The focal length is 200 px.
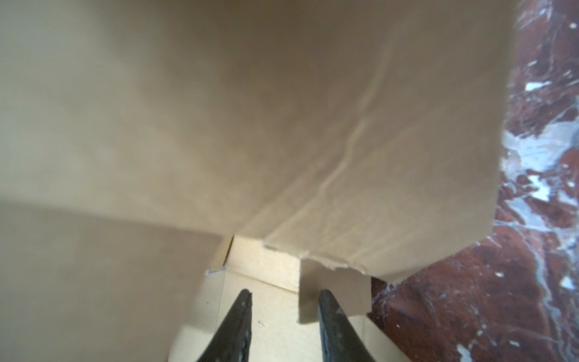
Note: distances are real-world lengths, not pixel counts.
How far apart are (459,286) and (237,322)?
0.375ft

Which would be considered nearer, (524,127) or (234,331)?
(234,331)

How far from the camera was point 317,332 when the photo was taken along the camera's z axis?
0.140 meters

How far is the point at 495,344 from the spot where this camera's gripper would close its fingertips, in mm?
101

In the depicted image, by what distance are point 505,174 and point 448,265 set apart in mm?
56

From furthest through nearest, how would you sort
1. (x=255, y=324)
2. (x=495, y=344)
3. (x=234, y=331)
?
(x=255, y=324), (x=495, y=344), (x=234, y=331)

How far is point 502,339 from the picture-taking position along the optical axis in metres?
0.093

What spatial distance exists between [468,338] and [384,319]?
0.038m

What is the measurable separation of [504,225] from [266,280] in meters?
0.160

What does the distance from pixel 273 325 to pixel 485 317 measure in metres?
0.132

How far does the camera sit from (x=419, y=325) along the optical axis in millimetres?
112

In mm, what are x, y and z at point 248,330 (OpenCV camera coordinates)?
(-14, 60, 88)

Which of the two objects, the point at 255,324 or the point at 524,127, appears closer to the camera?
the point at 524,127

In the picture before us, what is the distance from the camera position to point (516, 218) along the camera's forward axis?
0.337 feet

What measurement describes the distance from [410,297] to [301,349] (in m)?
0.081

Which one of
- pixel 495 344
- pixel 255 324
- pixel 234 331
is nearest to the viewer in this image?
pixel 234 331

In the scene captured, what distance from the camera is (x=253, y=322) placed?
174 millimetres

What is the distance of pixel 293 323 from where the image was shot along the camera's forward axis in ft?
0.501

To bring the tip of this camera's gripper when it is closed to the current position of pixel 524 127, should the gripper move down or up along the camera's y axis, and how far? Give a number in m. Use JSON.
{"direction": "up", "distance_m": 0.079}

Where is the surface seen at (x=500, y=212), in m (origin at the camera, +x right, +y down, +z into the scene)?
(0.115, 0.015, 0.107)

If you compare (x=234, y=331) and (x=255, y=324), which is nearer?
(x=234, y=331)

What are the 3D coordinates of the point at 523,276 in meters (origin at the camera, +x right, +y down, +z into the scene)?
(0.113, 0.041, 0.095)

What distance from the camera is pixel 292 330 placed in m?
0.152

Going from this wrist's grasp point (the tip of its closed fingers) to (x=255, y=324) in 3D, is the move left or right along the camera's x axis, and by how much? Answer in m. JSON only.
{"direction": "left", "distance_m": 0.021}

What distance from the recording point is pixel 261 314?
17.3 centimetres

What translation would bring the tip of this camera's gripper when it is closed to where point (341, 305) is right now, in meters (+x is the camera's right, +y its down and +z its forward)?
(0.031, 0.008, 0.009)

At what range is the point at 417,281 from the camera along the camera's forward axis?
0.119m
